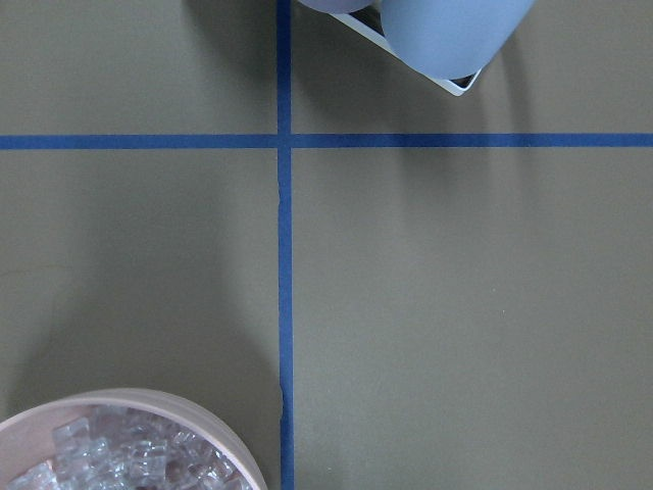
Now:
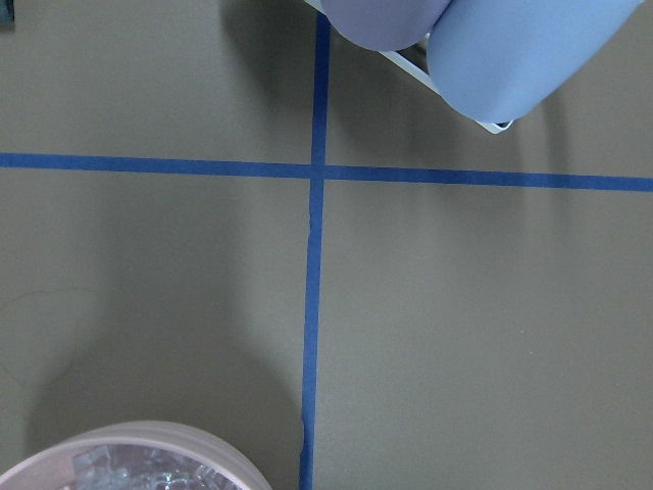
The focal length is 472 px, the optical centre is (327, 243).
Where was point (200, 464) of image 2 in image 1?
[180, 430]
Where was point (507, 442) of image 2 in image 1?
[485, 401]
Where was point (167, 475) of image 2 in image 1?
[148, 442]
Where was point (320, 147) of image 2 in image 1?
[286, 116]
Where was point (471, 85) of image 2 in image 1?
[421, 39]
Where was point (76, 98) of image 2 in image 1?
[43, 79]
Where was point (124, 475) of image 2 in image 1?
[103, 444]
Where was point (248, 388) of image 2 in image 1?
[226, 357]
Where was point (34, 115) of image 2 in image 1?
[4, 98]
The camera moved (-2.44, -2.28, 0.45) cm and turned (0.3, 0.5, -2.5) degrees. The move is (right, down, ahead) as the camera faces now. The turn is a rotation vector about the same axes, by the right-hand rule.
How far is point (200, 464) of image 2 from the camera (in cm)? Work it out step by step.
In image 1: (180, 430)
Lens distortion: small
Without the rotation = (180, 430) rotated by (-0.3, -0.5, 2.5) degrees = (167, 427)
Disparity in y = 427 - 464 = -37 px
Pixels from centre = 427 - 243 = 184 px
Depth = (focal length * move down - pixels from centre * move ahead) / disparity = (472 * (-2.28) - 184 * 0.45) / (-37) = (-1076.16 - 82.8) / (-37) = -1158.96 / (-37) = 31.3 cm
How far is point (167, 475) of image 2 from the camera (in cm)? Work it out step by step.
In image 1: (148, 442)
Lens distortion: small
Without the rotation = (148, 442) rotated by (-0.3, -0.5, 2.5) degrees = (134, 437)
Disparity in y = 437 - 475 = -38 px
Pixels from centre = 437 - 243 = 194 px
Depth = (focal length * move down - pixels from centre * move ahead) / disparity = (472 * (-2.28) - 194 * 0.45) / (-38) = (-1076.16 - 87.3) / (-38) = -1163.46 / (-38) = 30.6 cm
